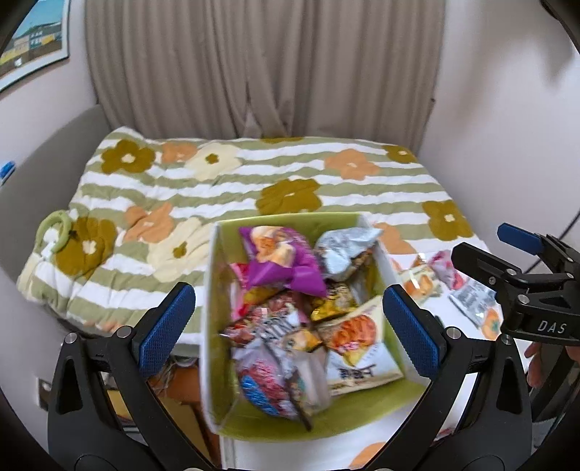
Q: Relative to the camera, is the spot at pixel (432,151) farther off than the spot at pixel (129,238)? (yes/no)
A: Yes.
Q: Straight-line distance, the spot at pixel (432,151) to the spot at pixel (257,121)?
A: 116.7cm.
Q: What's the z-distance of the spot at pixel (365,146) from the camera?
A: 127.4cm.
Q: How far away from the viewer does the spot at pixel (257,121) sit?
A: 120.2cm.
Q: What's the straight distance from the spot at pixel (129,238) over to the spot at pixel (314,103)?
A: 119.1cm.
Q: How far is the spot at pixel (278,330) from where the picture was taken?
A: 28.4cm.
